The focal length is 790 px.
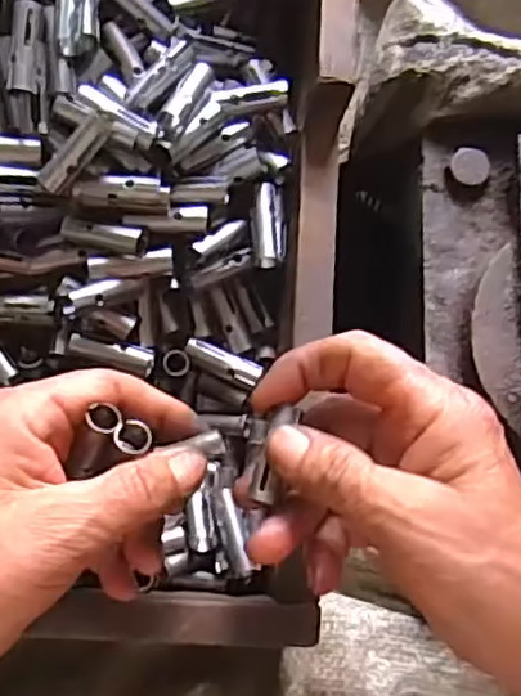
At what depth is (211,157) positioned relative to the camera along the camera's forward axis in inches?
13.98

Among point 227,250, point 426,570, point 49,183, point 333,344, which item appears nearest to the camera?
point 426,570

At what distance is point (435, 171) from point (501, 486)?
7.36 inches

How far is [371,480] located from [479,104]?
0.209m

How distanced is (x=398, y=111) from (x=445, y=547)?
0.235 metres

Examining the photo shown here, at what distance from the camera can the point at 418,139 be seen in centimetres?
39.1

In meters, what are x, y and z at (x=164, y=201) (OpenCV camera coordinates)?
(-0.041, -0.062, 0.333)

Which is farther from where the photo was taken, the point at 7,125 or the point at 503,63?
the point at 503,63

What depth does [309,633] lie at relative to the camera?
1.028 feet

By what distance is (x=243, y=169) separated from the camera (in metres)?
0.352

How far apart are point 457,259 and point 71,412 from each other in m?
0.203

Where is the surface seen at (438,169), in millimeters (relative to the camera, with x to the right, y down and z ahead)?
(85, -86, 384)

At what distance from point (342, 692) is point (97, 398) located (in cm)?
18.1

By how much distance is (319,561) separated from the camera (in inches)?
11.17

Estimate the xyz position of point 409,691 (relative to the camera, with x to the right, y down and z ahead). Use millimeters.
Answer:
(66, 152, 349)

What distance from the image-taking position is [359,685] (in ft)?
1.143

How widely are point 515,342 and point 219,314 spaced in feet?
0.438

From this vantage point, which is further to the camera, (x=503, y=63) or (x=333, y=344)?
(x=503, y=63)

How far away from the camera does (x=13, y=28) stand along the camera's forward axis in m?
0.319

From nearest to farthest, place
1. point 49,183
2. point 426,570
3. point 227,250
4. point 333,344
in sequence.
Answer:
point 426,570 < point 333,344 < point 49,183 < point 227,250

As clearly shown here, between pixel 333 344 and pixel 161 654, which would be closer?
pixel 333 344

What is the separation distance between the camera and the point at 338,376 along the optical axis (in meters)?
0.281

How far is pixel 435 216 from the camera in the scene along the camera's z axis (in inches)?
15.00
